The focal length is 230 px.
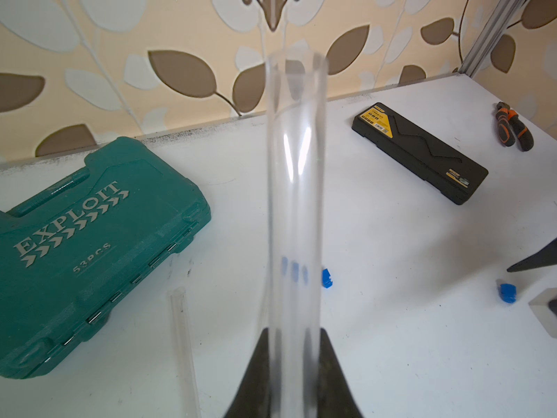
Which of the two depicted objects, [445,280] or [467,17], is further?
[467,17]

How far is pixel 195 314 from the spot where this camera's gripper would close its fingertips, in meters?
0.23

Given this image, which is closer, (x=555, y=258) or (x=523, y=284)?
(x=555, y=258)

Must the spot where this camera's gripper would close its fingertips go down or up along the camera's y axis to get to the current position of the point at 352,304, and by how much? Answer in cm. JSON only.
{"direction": "down", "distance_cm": 6.5}

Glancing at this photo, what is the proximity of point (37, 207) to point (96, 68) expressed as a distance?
216mm

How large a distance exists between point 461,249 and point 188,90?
530 millimetres

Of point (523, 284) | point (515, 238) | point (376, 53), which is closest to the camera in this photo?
point (523, 284)

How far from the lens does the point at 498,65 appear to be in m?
0.60

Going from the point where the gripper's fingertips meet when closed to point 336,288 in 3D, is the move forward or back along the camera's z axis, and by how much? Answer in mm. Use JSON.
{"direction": "forward", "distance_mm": 208}

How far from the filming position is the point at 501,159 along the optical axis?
439mm

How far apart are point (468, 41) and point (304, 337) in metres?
0.85

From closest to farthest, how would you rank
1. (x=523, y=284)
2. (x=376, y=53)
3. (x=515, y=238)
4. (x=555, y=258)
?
1. (x=555, y=258)
2. (x=523, y=284)
3. (x=515, y=238)
4. (x=376, y=53)

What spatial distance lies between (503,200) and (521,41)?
1.525 feet

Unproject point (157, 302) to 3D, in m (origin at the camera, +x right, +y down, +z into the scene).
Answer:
(-0.146, 0.107, 0.296)

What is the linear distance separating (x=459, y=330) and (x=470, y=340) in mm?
15

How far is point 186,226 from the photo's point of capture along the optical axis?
0.31 m

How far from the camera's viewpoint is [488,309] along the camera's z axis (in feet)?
0.94

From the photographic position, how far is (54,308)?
241 millimetres

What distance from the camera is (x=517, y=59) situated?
1.828 feet

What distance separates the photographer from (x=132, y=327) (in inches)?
11.08

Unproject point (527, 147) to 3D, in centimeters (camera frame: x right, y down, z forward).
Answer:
(51.3, -11.8, 44.3)

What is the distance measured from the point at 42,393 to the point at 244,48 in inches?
20.10

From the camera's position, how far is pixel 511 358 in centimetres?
25.8

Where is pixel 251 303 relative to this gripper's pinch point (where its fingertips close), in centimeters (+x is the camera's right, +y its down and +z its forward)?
(-3.9, 6.1, 19.9)

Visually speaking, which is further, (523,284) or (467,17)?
(467,17)

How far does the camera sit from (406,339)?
271 millimetres

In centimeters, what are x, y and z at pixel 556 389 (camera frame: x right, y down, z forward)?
(31.6, 19.2, 24.2)
